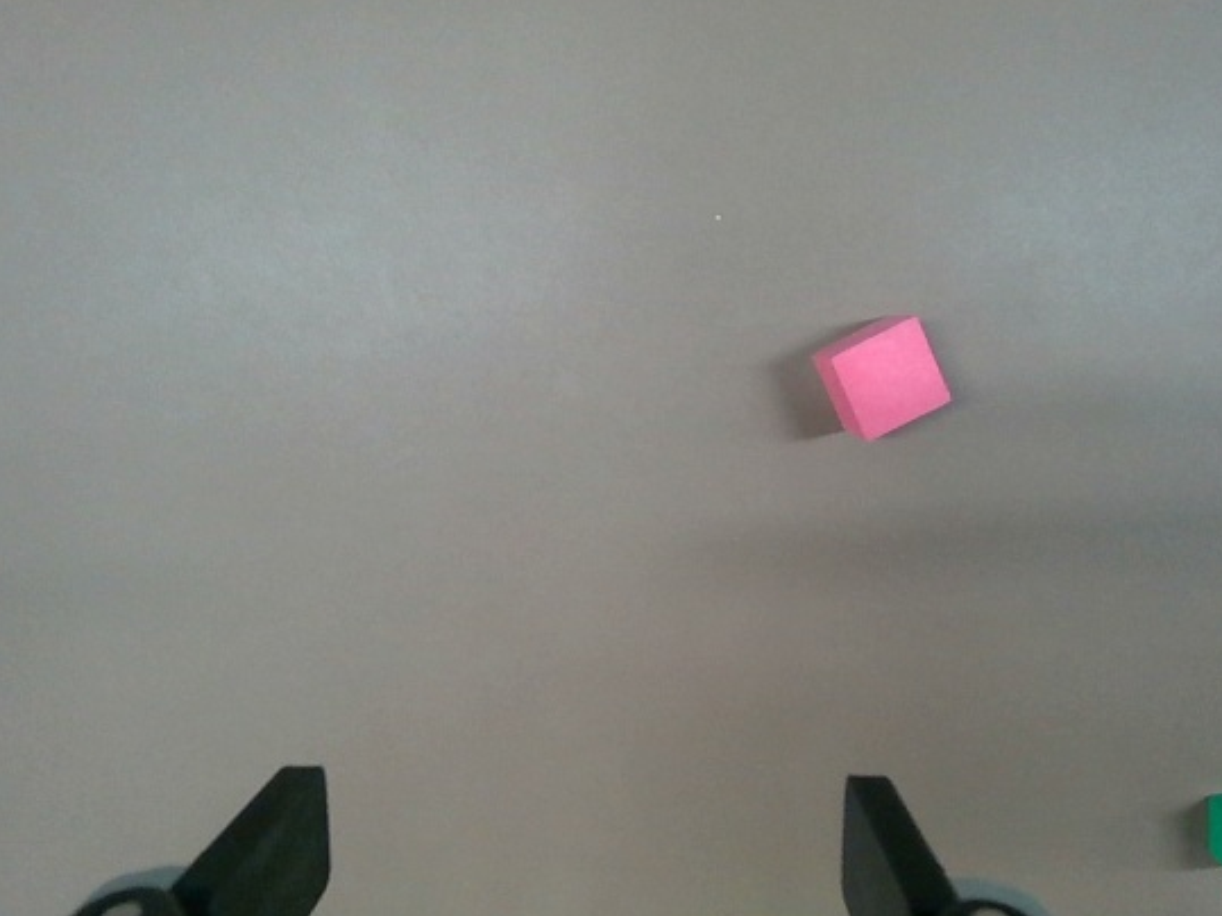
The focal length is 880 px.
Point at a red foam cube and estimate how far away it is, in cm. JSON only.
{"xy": [878, 370], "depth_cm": 54.7}
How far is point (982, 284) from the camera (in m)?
0.595
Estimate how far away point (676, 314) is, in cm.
59.9
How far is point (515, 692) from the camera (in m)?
0.654
